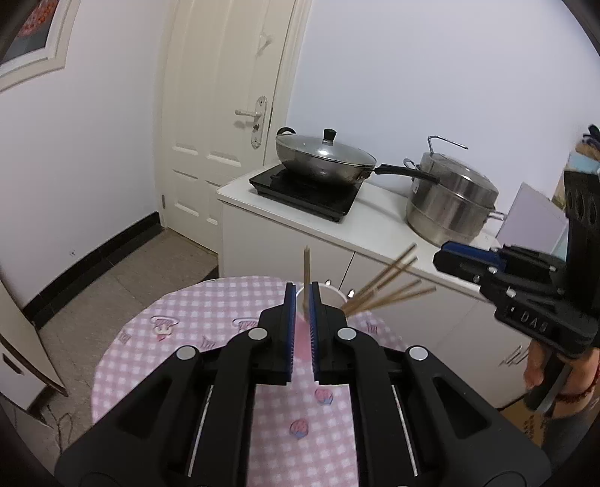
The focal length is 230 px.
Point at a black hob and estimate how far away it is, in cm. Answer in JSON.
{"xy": [308, 193], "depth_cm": 61.1}
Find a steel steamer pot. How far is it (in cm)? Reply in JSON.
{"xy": [450, 202], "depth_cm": 52.6}
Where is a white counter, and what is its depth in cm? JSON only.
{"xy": [375, 240], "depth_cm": 56.2}
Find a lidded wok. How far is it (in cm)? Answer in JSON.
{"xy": [323, 157], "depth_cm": 56.4}
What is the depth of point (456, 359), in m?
0.570
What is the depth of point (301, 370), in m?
0.319
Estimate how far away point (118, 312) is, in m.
0.917
